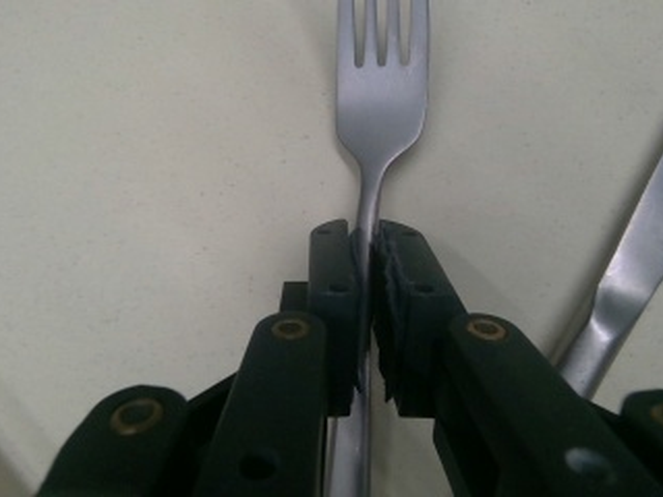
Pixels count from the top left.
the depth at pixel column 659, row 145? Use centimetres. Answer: Depth: 11.4 cm.
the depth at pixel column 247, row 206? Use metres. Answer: I'd say 0.120 m.
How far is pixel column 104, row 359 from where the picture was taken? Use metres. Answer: 0.116 m or so.
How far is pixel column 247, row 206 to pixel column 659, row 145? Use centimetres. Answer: Approximately 10.6 cm.
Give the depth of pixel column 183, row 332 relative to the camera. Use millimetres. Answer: 116 mm or so.
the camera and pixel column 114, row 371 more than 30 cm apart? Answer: No
